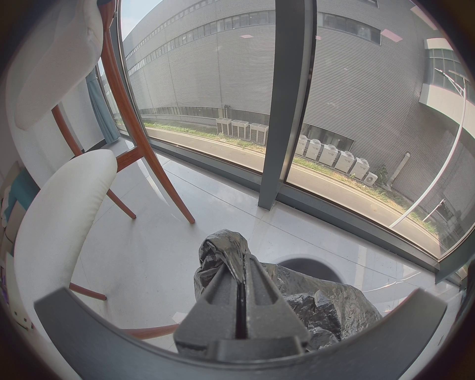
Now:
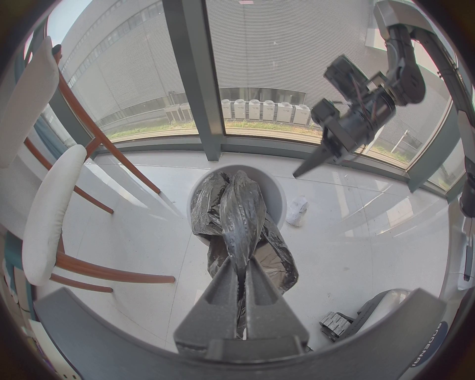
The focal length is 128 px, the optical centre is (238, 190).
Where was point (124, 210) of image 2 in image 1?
[147, 222]
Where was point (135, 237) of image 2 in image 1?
[150, 262]
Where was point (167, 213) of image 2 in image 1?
[195, 253]
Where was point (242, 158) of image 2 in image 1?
[296, 216]
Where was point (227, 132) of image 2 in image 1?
[287, 179]
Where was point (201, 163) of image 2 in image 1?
[249, 205]
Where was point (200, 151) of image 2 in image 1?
[252, 190]
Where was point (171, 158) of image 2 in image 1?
[216, 185]
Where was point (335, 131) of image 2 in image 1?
moved
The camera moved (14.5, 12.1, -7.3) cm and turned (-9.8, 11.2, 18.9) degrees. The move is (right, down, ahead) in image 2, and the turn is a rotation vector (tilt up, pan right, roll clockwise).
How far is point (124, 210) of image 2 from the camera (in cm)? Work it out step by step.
Match in image 1: (147, 222)
Lens distortion: too large to triangulate
Depth ≈ 55.6 cm
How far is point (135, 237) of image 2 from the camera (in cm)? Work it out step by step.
Match in image 1: (150, 262)
Lens distortion: too large to triangulate
Depth ≈ 47.9 cm
